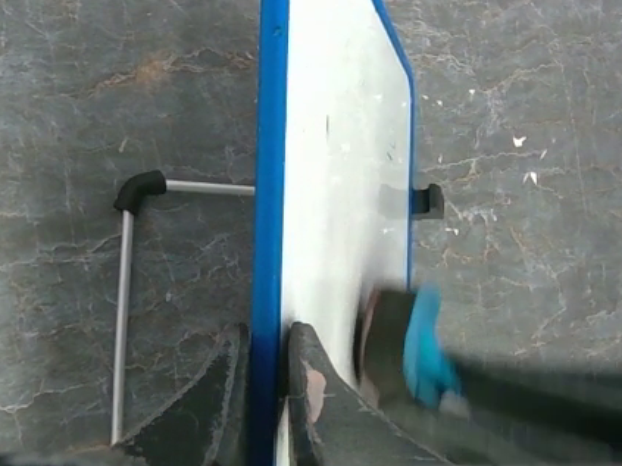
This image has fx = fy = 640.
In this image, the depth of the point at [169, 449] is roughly 8 cm.
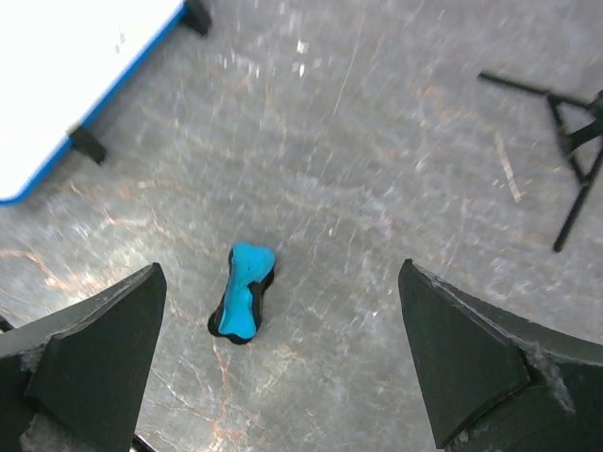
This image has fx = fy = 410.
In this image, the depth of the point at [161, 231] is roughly 34 cm.
